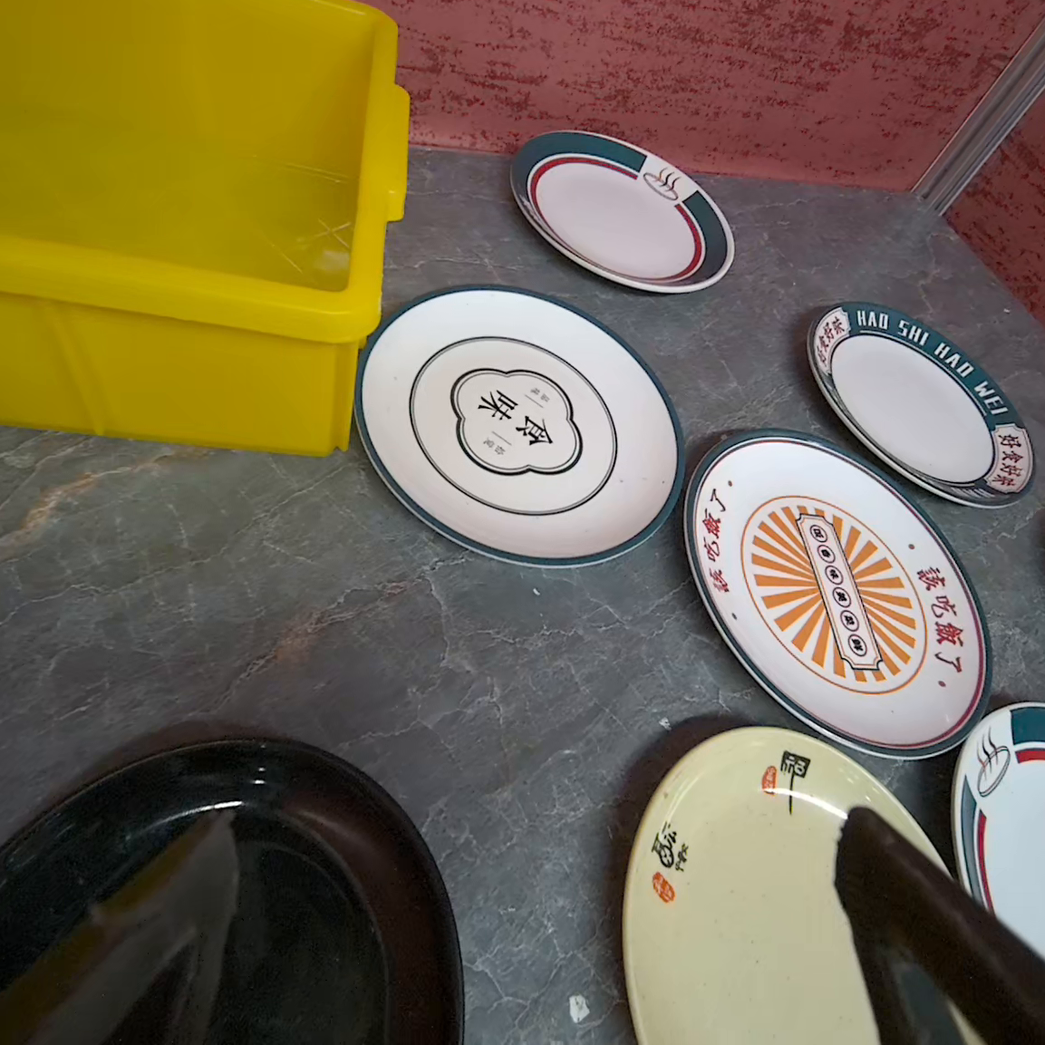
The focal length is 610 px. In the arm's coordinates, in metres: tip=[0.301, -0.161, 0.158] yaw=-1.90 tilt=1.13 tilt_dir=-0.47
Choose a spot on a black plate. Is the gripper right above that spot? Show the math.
Black plate: at (340, 967)
Spot straight below the gripper: (417, 923)
Offset right in the image ≈ -0.022 m
Offset up in the image ≈ -0.011 m
Image right, in the arm's axes = (cos(yaw), sin(yaw)) = (cos(-1.90), sin(-1.90)) = (-0.323, -0.946)
Image up, in the arm's axes = (-sin(yaw), cos(yaw)) = (0.946, -0.323)
Move = offset right × image right + offset up × image up = -0.022 × (-0.323, -0.946) + (-0.011) × (0.946, -0.323) = (-0.003, 0.024) m
New position = tip + move = (0.301, -0.161) + (-0.003, 0.024) = (0.298, -0.137) m
Length of the move = √((-0.003)² + 0.024²) = 0.024 m
Lined up (within 0.02 m)? 0.024 ≥ 0.02, so no
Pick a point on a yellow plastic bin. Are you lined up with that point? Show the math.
Yellow plastic bin: at (38, 186)
Spot straight below the gripper: (417, 923)
Offset right in the image ≈ -0.234 m
Offset up in the image ≈ 0.309 m
Image right, in the arm's axes = (cos(yaw), sin(yaw)) = (cos(-1.90), sin(-1.90)) = (-0.323, -0.946)
Image up, in the arm's axes = (-sin(yaw), cos(yaw)) = (0.946, -0.323)
Move = offset right × image right + offset up × image up = -0.234 × (-0.323, -0.946) + 0.309 × (0.946, -0.323) = (0.368, 0.122) m
New position = tip + move = (0.301, -0.161) + (0.368, 0.122) = (0.669, -0.039) m
Length of the move = √(0.368² + 0.122²) = 0.388 m
Lined up (within 0.02 m)? 0.388 ≥ 0.02, so no
